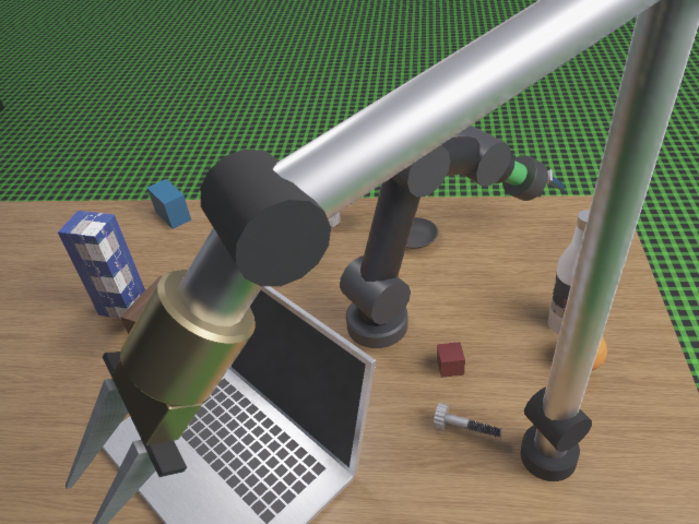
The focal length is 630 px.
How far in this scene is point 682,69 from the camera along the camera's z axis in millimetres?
502

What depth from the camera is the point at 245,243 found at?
0.341 metres

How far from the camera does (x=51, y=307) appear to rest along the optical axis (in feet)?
3.991

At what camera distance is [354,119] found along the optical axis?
0.380 m

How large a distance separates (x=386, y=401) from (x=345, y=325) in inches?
6.98

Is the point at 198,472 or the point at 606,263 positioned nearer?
the point at 606,263

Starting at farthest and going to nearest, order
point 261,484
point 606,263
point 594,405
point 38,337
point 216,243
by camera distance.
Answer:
point 38,337 → point 594,405 → point 261,484 → point 606,263 → point 216,243

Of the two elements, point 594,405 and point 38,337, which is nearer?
point 594,405

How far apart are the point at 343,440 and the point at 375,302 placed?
0.733ft

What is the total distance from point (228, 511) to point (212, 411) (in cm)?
17.3

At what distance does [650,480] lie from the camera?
0.857 metres

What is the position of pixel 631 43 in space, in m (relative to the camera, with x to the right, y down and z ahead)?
(0.228, -0.177, 0.510)

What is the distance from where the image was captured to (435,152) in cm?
89.6

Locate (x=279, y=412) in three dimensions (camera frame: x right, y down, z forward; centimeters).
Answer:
(-10.9, 23.2, 97.6)

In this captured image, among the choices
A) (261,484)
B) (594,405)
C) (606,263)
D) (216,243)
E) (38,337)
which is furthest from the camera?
(38,337)

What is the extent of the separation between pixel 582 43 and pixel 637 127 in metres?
0.148

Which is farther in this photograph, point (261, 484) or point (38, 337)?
point (38, 337)

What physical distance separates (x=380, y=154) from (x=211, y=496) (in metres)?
0.674

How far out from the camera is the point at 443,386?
39.42 inches

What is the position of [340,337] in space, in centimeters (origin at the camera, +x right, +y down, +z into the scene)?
(-1.2, 9.8, 81.8)

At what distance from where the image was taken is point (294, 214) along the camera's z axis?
0.346 meters

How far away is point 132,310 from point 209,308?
2.602ft

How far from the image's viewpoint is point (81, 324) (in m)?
1.174
